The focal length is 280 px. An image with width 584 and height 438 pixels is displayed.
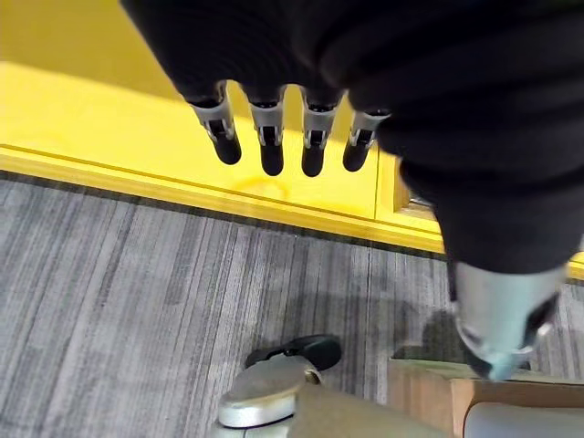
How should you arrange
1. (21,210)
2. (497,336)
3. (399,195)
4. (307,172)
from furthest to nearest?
(21,210) → (399,195) → (307,172) → (497,336)

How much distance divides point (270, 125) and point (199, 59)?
81 millimetres

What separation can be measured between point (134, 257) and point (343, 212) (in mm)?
416

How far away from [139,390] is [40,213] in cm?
39.0

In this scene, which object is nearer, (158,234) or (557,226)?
(557,226)

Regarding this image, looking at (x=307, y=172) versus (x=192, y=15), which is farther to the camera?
(x=307, y=172)

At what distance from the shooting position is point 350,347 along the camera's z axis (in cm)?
56.6

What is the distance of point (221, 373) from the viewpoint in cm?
51.4

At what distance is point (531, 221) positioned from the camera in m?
0.057

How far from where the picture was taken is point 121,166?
15.67 inches

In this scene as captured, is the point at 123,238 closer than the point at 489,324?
No

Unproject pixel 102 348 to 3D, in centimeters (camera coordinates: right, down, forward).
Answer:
(-33.7, 19.7, 49.9)

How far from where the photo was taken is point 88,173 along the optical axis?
39.7 centimetres

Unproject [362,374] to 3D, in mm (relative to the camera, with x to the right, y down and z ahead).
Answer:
(128, 271, 554)

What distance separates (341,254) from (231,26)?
1.887 feet

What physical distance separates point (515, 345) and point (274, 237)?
1.745 feet

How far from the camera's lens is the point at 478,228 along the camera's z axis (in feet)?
0.209

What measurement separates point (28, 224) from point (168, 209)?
0.256 metres

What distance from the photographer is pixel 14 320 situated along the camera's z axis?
1.619 ft

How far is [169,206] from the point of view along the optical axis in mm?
592

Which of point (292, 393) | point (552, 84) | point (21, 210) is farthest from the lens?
point (21, 210)

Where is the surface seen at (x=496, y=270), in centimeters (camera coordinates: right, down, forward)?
(4.8, 0.9, 6.8)

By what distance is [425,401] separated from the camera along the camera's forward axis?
470mm
